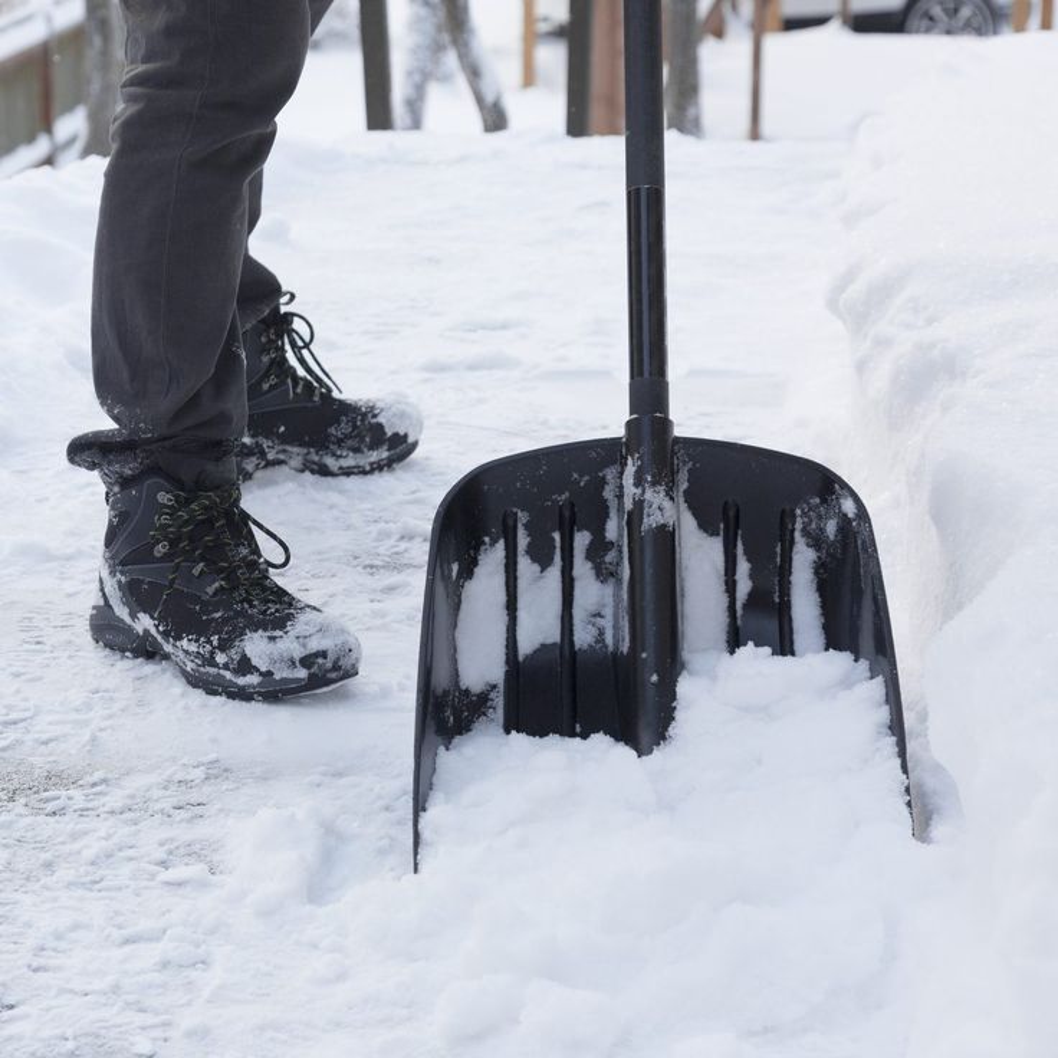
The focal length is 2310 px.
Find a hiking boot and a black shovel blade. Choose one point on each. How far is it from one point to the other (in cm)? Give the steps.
Hiking boot: pixel (210, 597), depth ~ 168.0 cm
Black shovel blade: pixel (572, 585), depth ~ 153.1 cm
Offset in the image plane ~ 26.1 cm
Depth offset = 168.0 - 153.1 = 14.9 cm
Total distance = sqrt(offset in the image plane**2 + depth offset**2) = sqrt(26.1**2 + 14.9**2) = 30.1 cm
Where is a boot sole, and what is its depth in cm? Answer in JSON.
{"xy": [197, 679], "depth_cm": 166.0}
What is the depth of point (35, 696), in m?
1.66
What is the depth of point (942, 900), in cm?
130.4
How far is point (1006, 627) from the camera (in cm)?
134.4
